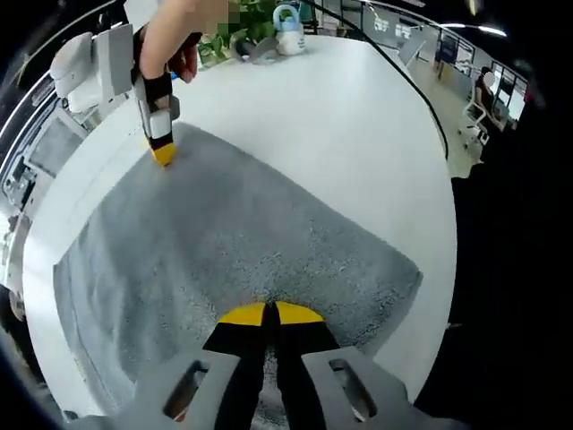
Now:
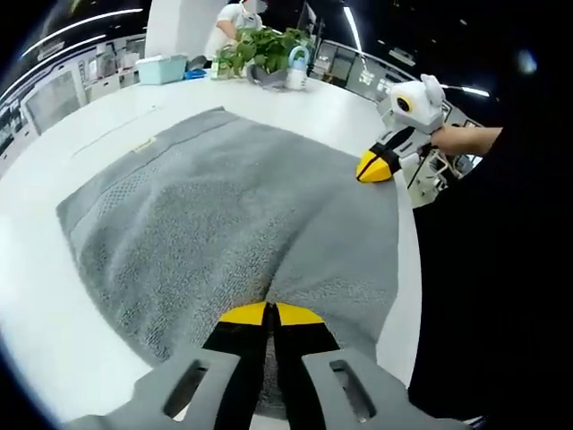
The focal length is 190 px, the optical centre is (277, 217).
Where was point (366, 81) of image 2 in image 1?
[382, 28]
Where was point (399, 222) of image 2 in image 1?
[430, 269]
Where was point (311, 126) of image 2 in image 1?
[305, 105]
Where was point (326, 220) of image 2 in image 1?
hidden
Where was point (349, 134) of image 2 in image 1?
[364, 103]
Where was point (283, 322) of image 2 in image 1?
on the gripper
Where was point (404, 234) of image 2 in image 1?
[432, 292]
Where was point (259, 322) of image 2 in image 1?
on the gripper
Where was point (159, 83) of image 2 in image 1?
hidden
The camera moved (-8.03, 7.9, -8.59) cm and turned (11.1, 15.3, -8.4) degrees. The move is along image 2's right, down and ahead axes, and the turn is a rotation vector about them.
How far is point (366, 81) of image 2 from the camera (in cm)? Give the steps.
Match in image 1: (382, 28)
Lens distortion: too large to triangulate
Estimated depth ≈ 473.0 cm
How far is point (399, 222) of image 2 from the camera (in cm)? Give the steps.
Match in image 1: (430, 269)
Lens distortion: too large to triangulate
Estimated depth ≈ 22.2 cm
